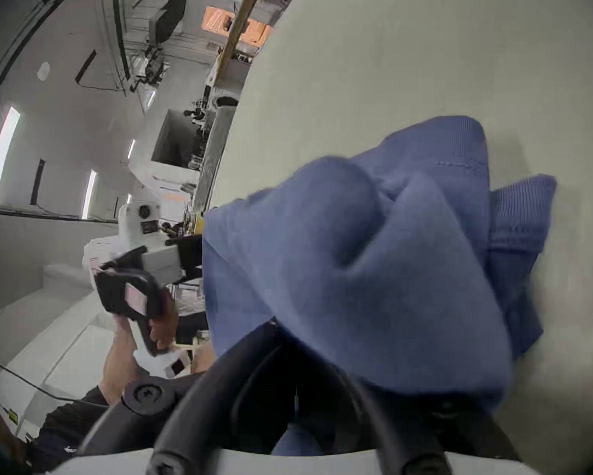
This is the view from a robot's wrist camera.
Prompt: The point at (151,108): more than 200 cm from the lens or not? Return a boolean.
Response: True

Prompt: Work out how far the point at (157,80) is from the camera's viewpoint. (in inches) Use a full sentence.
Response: The point at (157,80) lies at roughly 202.5 in from the camera.

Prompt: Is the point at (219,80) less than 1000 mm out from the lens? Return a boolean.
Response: False

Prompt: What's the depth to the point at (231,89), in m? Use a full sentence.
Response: In this image, the depth of the point at (231,89) is roughly 2.152 m.

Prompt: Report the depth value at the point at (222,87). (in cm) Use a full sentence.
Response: The point at (222,87) has a depth from the camera of 209.7 cm.

